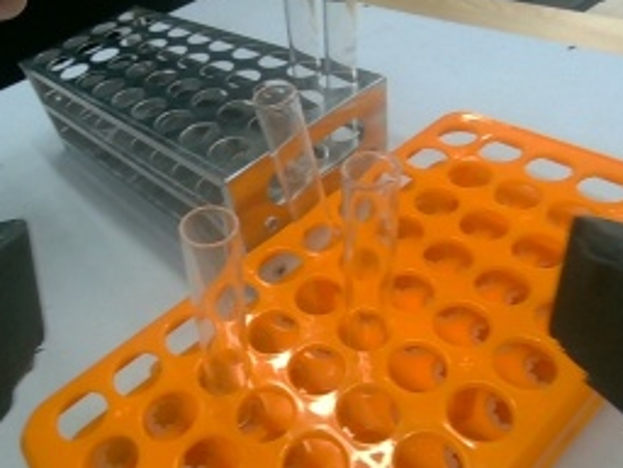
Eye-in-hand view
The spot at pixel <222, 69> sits 29.2 centimetres from the camera.
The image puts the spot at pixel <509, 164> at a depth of 23.7 centimetres.
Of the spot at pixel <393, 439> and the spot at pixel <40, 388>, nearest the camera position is the spot at pixel <393, 439>.
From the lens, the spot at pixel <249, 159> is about 22.5 centimetres away.
